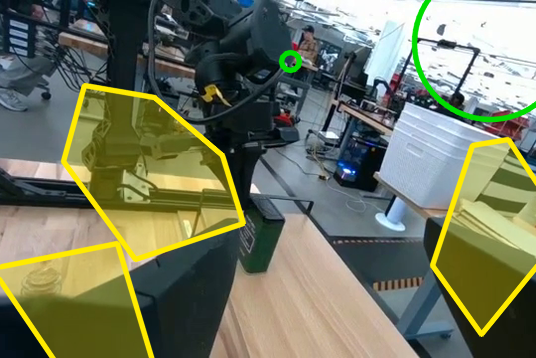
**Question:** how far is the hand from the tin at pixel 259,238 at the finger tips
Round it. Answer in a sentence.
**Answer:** The separation between the fingertips and the tin at pixel 259,238 measures 11 inches.

